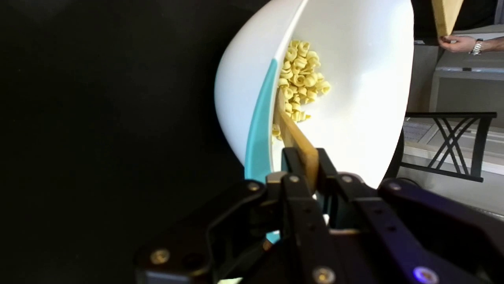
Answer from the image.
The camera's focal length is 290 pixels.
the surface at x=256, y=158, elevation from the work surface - 15cm.
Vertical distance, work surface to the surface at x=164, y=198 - 0cm.
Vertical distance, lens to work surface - 29cm.
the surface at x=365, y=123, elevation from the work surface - 11cm.
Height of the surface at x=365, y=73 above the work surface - 10cm.
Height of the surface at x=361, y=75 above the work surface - 10cm.
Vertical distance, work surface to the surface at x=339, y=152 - 9cm.
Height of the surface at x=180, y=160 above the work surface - 0cm.
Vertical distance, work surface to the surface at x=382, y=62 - 12cm.
